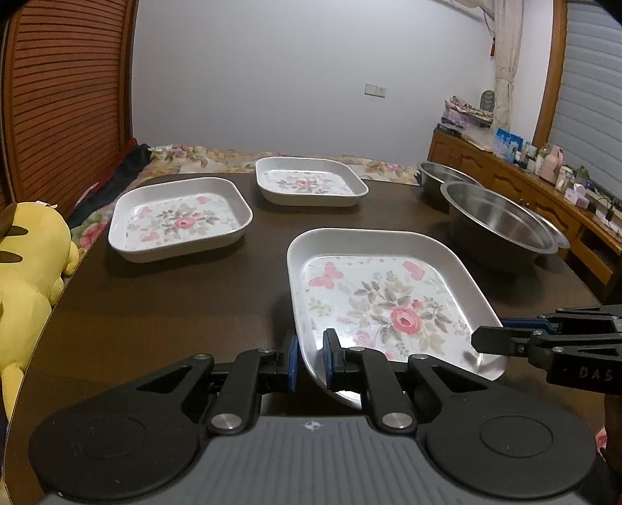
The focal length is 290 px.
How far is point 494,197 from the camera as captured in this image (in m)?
0.367

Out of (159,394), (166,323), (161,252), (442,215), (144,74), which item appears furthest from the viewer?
(144,74)

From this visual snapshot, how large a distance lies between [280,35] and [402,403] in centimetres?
225.8

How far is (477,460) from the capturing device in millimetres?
40

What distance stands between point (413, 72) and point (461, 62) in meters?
0.494

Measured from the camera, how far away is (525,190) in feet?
4.119

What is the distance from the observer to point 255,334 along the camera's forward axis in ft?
0.635

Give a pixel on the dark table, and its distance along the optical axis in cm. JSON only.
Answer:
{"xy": [175, 311], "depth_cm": 19.8}

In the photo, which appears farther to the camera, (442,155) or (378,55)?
(442,155)

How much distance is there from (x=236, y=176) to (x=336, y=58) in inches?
75.87

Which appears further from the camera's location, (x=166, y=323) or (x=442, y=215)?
(x=442, y=215)

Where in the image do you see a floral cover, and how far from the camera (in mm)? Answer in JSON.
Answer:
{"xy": [194, 155], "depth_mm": 1226}

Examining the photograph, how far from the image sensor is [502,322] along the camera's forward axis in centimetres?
18.8

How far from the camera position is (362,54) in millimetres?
1693

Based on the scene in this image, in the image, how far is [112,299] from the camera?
0.638 feet

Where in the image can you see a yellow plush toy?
[27,264]

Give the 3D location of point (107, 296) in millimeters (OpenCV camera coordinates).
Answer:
(-173, 22, 196)

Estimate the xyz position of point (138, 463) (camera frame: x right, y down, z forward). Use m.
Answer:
(-0.035, 0.038, 0.039)

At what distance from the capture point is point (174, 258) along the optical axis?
24.8cm

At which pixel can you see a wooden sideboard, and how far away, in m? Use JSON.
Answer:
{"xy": [544, 194], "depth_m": 1.120}

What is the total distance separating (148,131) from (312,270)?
2.303 meters
